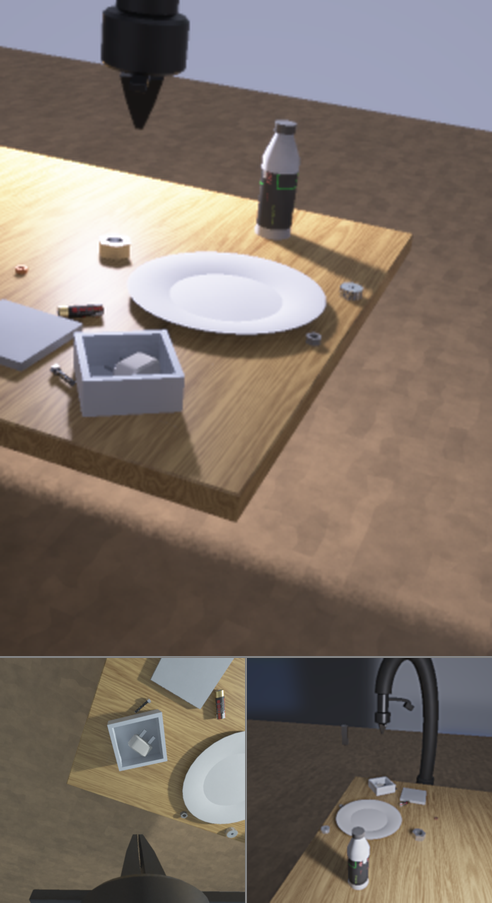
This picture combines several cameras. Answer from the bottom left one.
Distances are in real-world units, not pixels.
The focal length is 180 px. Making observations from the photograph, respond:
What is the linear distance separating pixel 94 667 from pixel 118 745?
26.44 inches

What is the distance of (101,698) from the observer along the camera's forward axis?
12.90 inches

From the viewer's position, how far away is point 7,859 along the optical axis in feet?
4.877

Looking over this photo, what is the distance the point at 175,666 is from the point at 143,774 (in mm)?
211

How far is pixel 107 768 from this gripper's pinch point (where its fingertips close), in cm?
27.1

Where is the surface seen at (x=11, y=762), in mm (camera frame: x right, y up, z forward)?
(-664, 106, 1068)

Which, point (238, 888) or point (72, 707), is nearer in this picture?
point (72, 707)

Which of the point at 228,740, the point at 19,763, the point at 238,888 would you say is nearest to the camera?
the point at 228,740

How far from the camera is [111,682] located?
315 mm

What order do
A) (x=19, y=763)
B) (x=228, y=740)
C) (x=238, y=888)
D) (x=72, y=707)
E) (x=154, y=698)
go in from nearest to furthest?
(x=154, y=698)
(x=228, y=740)
(x=72, y=707)
(x=19, y=763)
(x=238, y=888)

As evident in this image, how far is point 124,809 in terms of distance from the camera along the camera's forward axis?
125.7 centimetres

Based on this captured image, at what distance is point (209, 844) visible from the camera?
144.5 cm

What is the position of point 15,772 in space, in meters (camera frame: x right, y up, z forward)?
(-0.654, 0.050, 1.099)

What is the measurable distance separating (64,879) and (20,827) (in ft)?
2.218

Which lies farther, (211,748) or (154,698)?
(211,748)

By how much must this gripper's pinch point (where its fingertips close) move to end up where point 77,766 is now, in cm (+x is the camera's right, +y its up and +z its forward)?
(-11.0, 7.3, 25.5)

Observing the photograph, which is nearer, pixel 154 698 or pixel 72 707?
pixel 154 698

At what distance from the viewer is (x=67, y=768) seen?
109.2 centimetres

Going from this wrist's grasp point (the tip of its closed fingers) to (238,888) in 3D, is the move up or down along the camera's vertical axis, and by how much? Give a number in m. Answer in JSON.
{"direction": "down", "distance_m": 1.021}

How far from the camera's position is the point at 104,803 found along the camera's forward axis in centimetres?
122.8

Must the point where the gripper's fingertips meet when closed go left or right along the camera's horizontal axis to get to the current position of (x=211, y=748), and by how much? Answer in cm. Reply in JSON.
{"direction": "right", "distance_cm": 16.9}

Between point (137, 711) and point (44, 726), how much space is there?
796mm

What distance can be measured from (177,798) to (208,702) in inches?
8.59

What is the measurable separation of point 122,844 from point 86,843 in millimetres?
287

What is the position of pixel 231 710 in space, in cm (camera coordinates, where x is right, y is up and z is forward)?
(20.9, 13.4, 34.2)

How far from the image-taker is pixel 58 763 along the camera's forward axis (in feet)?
3.527

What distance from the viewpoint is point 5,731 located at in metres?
0.980
